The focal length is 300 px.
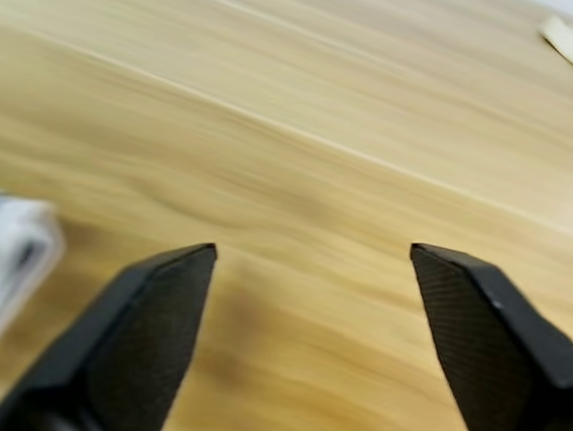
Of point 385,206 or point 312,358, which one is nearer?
point 312,358

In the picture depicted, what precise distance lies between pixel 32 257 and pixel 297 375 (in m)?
0.11

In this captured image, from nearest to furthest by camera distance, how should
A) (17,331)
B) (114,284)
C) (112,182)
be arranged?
(114,284) < (17,331) < (112,182)

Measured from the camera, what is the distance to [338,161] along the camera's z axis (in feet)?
0.60

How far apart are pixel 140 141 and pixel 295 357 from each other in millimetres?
134

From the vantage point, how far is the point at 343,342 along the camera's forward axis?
11.5 centimetres

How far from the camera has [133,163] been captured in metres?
0.15

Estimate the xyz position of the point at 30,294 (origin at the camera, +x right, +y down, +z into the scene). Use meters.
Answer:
(-0.089, 0.028, 0.103)

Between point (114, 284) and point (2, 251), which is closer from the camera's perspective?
point (114, 284)

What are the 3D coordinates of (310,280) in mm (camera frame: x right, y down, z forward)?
(10, 29, 130)

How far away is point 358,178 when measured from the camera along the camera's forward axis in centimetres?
17.8

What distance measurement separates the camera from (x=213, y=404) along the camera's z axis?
9.3cm

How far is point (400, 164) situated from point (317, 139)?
0.06 meters

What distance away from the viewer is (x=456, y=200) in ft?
0.60

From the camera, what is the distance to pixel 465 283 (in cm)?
6.6

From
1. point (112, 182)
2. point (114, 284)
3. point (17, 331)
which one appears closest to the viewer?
point (114, 284)

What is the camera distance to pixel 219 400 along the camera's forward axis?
0.10 metres

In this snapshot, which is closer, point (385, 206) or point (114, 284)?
point (114, 284)

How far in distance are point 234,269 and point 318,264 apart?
0.04m

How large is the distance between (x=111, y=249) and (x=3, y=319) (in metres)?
0.04

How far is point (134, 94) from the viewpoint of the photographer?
0.18 metres

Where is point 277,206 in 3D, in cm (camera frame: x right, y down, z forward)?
(-0.4, -0.4, 15.3)
